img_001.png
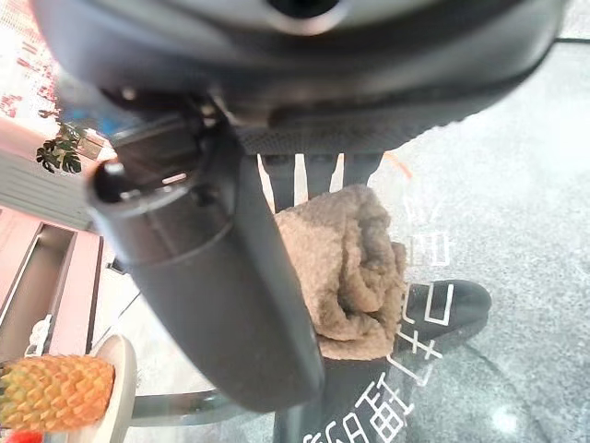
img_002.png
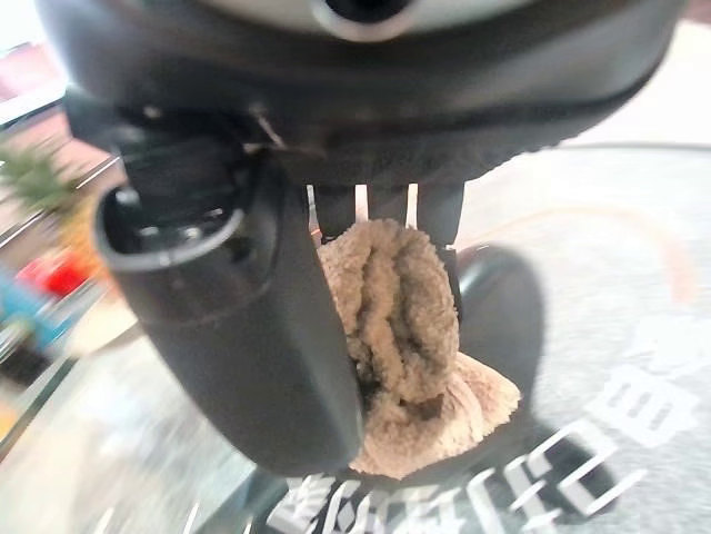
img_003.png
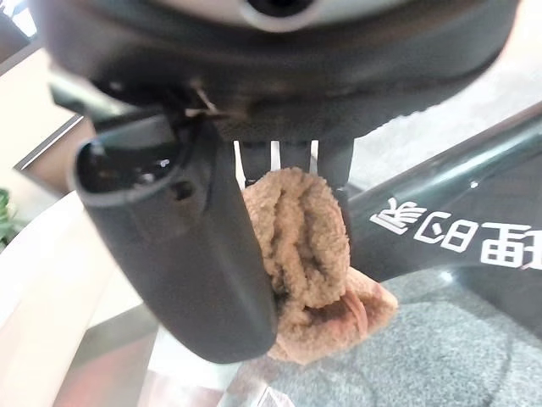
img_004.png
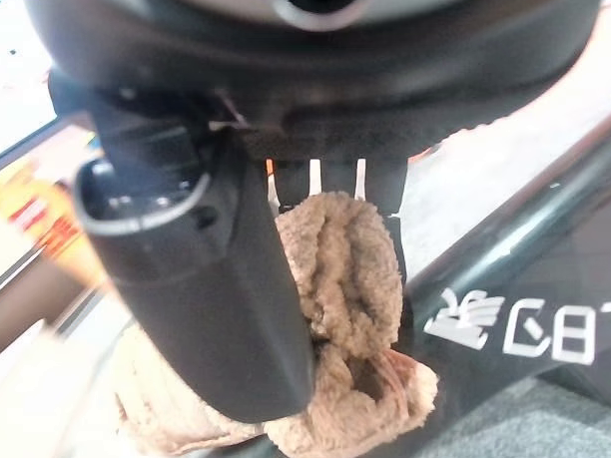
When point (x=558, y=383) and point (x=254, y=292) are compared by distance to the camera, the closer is point (x=254, y=292).
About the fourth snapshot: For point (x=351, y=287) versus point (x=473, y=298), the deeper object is point (x=473, y=298).
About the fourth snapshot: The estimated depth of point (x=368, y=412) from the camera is 3.1 inches.
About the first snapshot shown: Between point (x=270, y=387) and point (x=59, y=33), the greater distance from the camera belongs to point (x=270, y=387).
